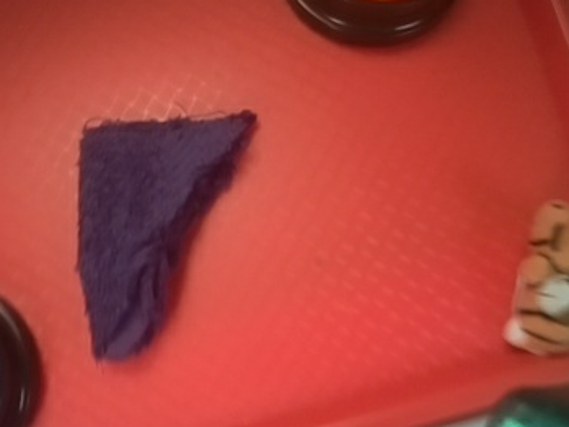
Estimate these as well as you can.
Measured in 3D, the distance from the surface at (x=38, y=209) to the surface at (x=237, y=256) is 9 cm.
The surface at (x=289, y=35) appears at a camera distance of 26 cm.
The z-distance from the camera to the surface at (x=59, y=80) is 26 cm.
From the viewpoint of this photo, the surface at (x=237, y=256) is 24 cm away.
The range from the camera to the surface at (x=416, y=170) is 25 cm.
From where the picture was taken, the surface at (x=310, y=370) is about 23 cm away.
